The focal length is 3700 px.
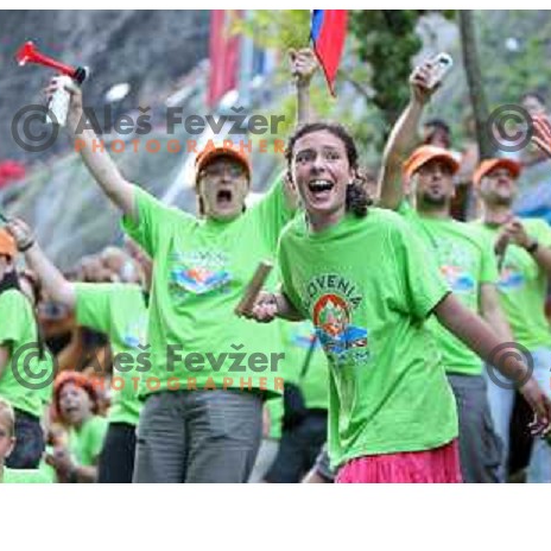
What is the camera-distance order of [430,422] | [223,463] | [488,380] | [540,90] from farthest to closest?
[540,90] → [488,380] → [223,463] → [430,422]

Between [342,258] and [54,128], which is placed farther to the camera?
[54,128]

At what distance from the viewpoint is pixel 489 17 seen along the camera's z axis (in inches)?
1117

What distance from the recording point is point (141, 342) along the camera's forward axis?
16.6 m

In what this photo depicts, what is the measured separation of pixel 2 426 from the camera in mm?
13762

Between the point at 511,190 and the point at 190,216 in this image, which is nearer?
the point at 190,216

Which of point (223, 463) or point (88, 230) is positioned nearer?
point (223, 463)

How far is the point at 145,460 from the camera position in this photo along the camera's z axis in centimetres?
1376

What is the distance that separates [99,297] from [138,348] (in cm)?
54

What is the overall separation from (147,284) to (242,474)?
2.57 meters

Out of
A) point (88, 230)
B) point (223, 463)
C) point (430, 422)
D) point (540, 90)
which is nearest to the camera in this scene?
point (430, 422)

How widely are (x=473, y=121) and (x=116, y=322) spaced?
9635 millimetres

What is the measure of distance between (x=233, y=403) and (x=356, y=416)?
232cm

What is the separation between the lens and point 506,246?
16897 millimetres

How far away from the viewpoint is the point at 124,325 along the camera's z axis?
1679 centimetres

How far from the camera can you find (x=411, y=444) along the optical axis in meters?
11.1

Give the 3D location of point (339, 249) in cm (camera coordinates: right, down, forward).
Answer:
(20, -8, 1142)

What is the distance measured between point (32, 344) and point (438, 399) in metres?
4.60

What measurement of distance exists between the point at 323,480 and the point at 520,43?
1329 cm

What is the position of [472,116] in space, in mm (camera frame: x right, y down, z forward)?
(1421, -1146, 26766)

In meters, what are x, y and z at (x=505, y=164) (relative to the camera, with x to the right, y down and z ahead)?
(1.07, -0.52, 17.20)

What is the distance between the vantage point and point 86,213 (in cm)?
3242

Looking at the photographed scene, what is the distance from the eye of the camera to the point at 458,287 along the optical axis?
15310mm
